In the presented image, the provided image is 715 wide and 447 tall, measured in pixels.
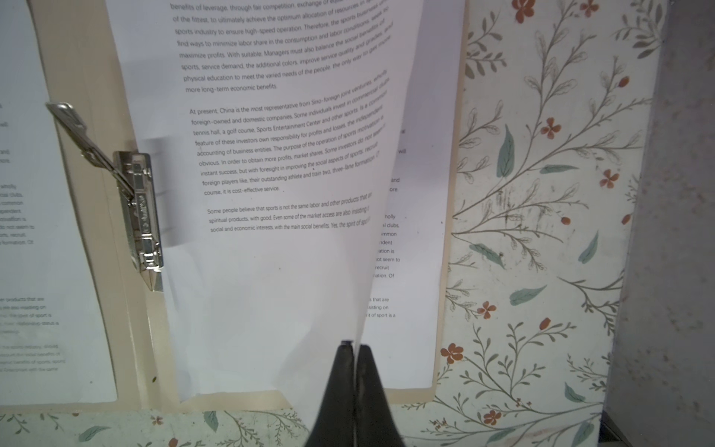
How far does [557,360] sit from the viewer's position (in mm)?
222

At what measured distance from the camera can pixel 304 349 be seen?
0.21 m

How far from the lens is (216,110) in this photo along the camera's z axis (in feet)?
0.56

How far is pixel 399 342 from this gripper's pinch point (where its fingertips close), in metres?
0.13

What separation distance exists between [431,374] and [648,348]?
8.81 inches

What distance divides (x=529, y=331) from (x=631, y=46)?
0.21 meters

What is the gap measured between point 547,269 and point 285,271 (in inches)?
8.36

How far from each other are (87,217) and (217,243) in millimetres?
94

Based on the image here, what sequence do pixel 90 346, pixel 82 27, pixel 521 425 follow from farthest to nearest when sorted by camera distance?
pixel 521 425 → pixel 90 346 → pixel 82 27

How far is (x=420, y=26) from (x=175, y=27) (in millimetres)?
159

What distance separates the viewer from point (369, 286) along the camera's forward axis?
0.19 m

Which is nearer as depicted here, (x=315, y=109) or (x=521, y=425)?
(x=315, y=109)

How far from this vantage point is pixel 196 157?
0.18m

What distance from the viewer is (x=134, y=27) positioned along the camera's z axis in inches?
6.31

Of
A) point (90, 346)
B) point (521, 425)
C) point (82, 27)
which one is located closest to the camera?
point (82, 27)

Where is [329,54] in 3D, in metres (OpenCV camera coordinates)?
(-0.018, -0.102, 0.167)

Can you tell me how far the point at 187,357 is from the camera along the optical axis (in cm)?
20.8

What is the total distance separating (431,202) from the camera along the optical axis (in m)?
0.19

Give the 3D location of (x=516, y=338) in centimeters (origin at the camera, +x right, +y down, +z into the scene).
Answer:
(14.0, 9.8, 21.6)

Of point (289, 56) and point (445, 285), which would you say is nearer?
point (289, 56)

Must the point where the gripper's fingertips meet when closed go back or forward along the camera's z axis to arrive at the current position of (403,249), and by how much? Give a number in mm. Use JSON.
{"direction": "forward", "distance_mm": 100}

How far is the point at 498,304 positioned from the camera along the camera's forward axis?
21.0 centimetres

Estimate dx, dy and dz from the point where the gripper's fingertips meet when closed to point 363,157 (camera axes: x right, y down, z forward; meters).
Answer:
(0.007, -0.091, 0.085)

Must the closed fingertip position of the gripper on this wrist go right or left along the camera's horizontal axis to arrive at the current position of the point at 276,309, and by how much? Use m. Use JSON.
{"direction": "left", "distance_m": 0.062}

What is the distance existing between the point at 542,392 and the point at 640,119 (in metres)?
0.23

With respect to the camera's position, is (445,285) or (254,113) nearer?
(254,113)

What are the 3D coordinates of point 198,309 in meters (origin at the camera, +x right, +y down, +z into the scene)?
(-0.126, 0.069, 0.200)
